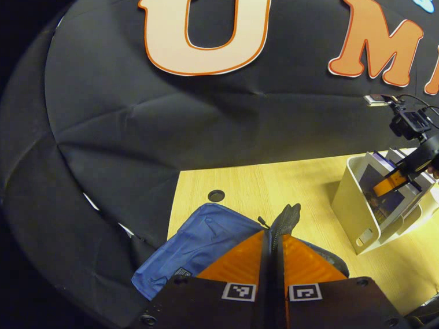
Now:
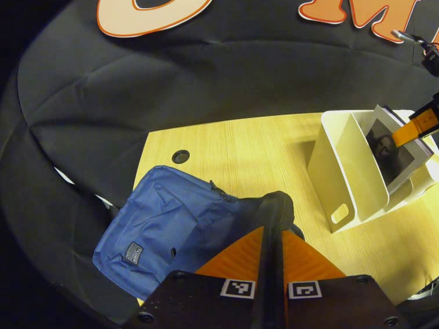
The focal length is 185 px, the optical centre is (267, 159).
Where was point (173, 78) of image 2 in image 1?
[215, 123]
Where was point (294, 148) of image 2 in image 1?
[319, 189]
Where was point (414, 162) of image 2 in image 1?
[421, 190]
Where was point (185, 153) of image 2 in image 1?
[221, 193]
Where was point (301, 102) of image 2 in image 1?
[322, 147]
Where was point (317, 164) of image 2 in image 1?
[341, 201]
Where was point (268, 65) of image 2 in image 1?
[298, 115]
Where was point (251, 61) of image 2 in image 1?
[285, 112]
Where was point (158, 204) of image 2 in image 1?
[208, 235]
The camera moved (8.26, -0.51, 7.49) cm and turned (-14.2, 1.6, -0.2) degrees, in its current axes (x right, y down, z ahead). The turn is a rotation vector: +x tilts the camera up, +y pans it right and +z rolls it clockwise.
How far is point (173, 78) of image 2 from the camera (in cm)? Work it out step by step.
In image 1: (215, 123)
Lens distortion: too large to triangulate
Estimated depth ≈ 40.2 cm
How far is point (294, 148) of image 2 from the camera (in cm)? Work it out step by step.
In image 1: (319, 189)
Lens distortion: too large to triangulate
Estimated depth ≈ 58.1 cm
